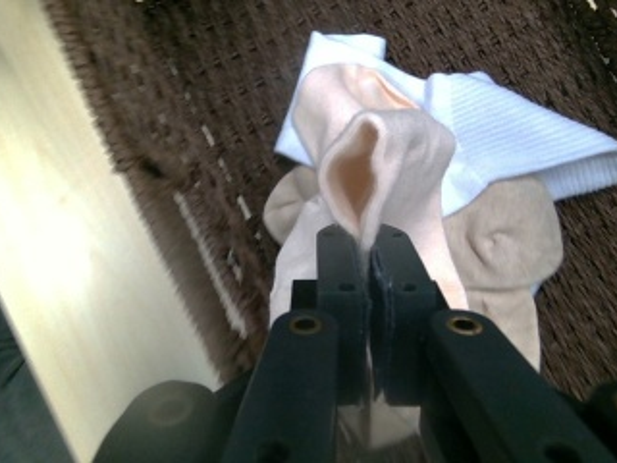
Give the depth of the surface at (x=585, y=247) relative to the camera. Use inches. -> The camera is 9.5 in from the surface at (x=585, y=247).
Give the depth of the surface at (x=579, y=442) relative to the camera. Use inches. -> The camera is 1.8 in from the surface at (x=579, y=442).
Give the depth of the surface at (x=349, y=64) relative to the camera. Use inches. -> The camera is 9.6 in from the surface at (x=349, y=64).
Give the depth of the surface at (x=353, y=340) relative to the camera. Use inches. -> The camera is 3.1 in from the surface at (x=353, y=340).
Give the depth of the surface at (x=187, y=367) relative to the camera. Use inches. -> The camera is 10.5 in from the surface at (x=187, y=367).
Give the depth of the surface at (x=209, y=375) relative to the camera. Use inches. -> The camera is 10.4 in from the surface at (x=209, y=375).
